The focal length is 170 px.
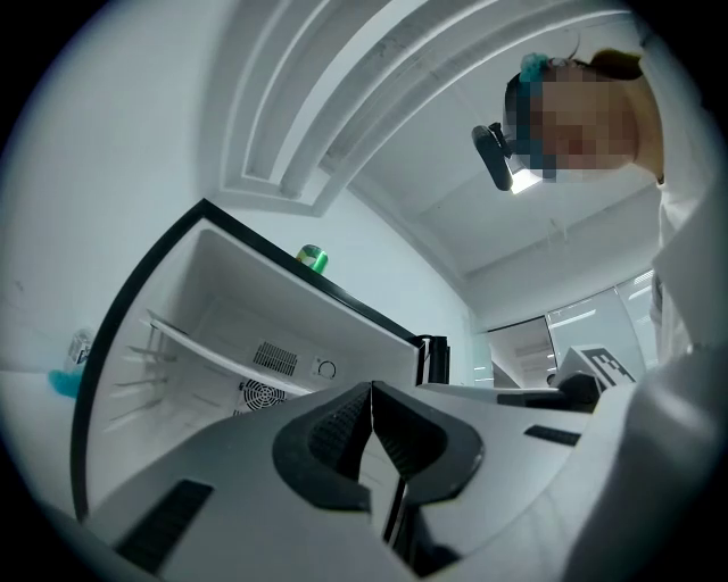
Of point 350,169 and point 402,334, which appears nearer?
point 402,334

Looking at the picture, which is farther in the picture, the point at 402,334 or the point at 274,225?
the point at 274,225

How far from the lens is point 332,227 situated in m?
1.104

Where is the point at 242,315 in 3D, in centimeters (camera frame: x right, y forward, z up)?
(-25.1, 30.7, -4.9)

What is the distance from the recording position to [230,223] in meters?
0.157

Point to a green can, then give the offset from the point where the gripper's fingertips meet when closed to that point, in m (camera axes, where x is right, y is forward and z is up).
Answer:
[312, 259], offset (-0.110, 0.207, 0.115)

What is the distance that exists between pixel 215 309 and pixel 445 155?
2.144m

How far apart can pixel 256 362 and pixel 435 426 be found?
14.16 inches

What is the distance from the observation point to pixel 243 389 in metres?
0.259

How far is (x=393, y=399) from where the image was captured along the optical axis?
8.2cm

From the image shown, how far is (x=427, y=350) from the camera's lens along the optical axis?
0.298 metres

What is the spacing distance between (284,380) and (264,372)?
4.7 cm

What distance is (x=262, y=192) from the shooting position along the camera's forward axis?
2.714ft

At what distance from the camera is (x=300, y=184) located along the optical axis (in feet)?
2.820

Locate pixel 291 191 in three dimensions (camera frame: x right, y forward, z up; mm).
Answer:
(-436, 888, 596)

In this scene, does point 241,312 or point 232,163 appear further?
point 232,163

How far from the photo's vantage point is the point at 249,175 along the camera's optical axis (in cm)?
80.4

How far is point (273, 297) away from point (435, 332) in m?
1.461
